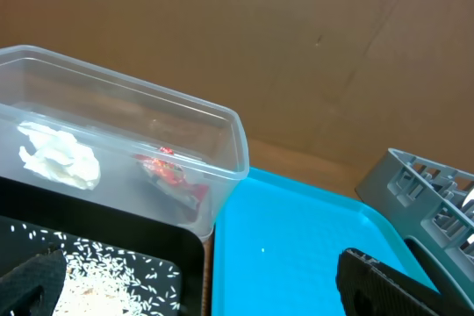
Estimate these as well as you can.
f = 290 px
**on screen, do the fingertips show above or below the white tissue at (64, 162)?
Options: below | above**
below

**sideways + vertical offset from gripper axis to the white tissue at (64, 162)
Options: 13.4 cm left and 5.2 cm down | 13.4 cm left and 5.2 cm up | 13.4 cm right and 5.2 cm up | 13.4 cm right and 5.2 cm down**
13.4 cm left and 5.2 cm down

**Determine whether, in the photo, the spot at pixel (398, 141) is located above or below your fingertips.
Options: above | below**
above

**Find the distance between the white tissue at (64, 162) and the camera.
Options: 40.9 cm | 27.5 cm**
27.5 cm

